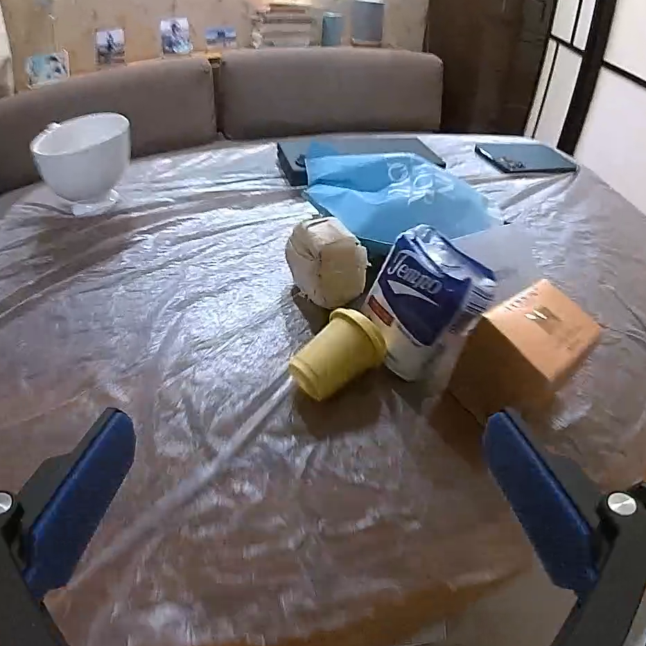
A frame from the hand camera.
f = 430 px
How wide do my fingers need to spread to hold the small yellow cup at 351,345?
2.9 centimetres

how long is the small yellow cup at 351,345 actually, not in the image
4.6 centimetres

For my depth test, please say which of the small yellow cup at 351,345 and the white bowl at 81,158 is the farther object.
the white bowl

